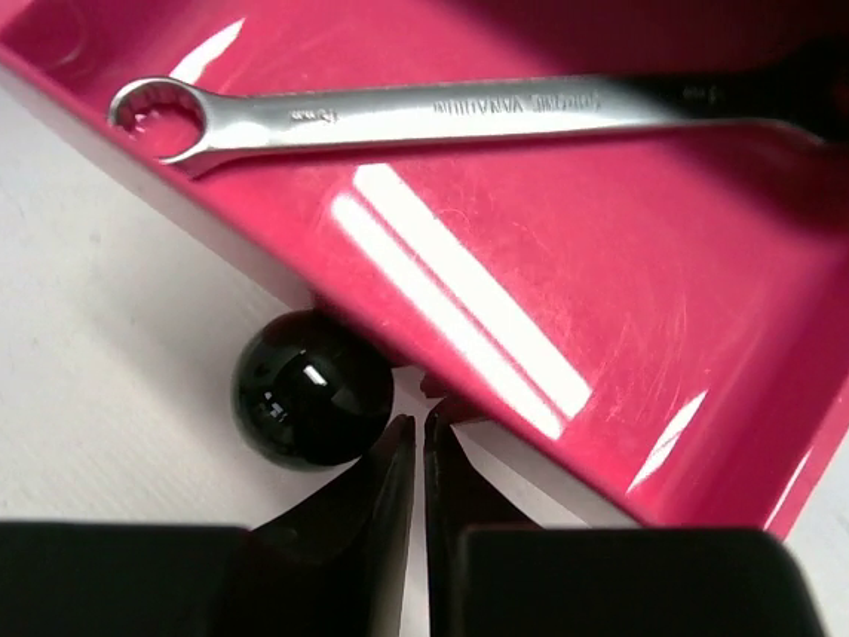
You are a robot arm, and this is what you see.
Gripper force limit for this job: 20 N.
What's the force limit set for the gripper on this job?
The gripper force limit is 20 N.
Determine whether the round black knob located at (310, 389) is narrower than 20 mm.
No.
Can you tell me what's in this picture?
A silver wrench lies in a glossy pinkish-red tray, with a shiny black ball-shaped object beside the tray and dark gripper fingers at the bottom edge.
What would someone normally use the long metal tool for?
Tightening or loosening nuts and bolts.
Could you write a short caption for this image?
A gripper reaches toward the edge of a bright tray holding a metal tool.
